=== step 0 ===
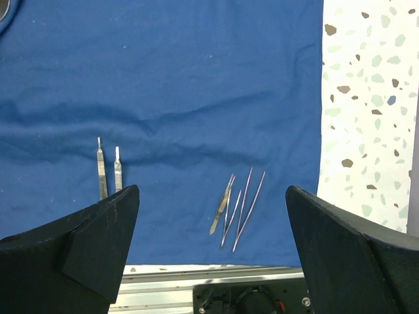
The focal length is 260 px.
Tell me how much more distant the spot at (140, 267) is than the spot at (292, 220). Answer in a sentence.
Compared with the spot at (292, 220), the spot at (140, 267) is farther from the lens by 26.6 centimetres.
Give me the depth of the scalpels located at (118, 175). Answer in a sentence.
From the viewpoint of this photo, the scalpels located at (118, 175) are 37.3 centimetres away.
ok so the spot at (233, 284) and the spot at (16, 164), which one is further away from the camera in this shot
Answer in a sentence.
Of the pair the spot at (233, 284) and the spot at (16, 164), the one farther out is the spot at (233, 284).
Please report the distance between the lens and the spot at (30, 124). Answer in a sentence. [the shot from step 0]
Measured from the camera, the spot at (30, 124) is 35.4 centimetres away.
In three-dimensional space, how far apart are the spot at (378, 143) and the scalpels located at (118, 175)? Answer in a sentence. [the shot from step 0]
The real-world distance between the spot at (378, 143) and the scalpels located at (118, 175) is approximately 40.2 centimetres.
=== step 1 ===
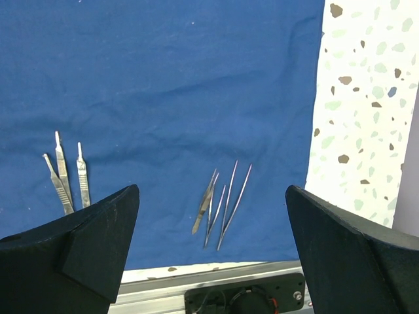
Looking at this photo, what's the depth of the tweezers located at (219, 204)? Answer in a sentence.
Judging by eye, the tweezers located at (219, 204) are 35.9 centimetres from the camera.
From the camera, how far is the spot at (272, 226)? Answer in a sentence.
Judging by eye, the spot at (272, 226) is 38.0 centimetres from the camera.
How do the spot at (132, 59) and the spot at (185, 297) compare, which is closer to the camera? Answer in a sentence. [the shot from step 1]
Of the spot at (132, 59) and the spot at (185, 297), nearest the camera position is the spot at (132, 59).
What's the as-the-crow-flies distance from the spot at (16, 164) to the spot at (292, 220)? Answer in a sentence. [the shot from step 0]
In the real scene, the spot at (16, 164) and the spot at (292, 220) are separated by 39.5 centimetres, point to point.
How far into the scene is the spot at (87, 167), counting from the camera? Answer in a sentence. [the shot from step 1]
Along the camera's viewing axis, the spot at (87, 167) is 31.2 centimetres out.
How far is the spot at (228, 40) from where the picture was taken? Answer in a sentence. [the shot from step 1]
The camera sees the spot at (228, 40) at a depth of 30.4 centimetres.
